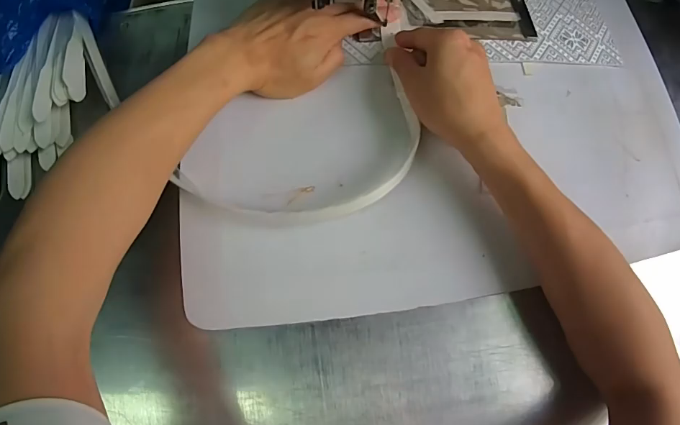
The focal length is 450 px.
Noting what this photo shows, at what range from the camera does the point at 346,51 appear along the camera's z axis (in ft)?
1.276

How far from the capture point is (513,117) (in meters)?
0.379

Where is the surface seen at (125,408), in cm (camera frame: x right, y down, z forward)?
(-17.8, 16.3, 30.8)

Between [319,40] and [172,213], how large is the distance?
189 millimetres

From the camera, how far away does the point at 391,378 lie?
321 mm

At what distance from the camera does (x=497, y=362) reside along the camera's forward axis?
0.324 meters

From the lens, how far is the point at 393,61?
1.186ft

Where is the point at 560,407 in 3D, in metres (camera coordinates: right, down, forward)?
(0.178, 0.168, 0.312)

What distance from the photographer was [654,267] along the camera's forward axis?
37.3 cm

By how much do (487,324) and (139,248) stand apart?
0.300 metres

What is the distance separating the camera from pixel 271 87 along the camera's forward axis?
0.357m

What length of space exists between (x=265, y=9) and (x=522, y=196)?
0.857 feet

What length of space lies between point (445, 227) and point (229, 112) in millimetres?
206

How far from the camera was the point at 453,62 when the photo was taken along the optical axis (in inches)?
11.98

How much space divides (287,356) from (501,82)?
1.010 ft

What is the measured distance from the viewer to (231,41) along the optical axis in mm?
327

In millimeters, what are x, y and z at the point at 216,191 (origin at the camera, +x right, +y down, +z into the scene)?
(-100, -16, 350)
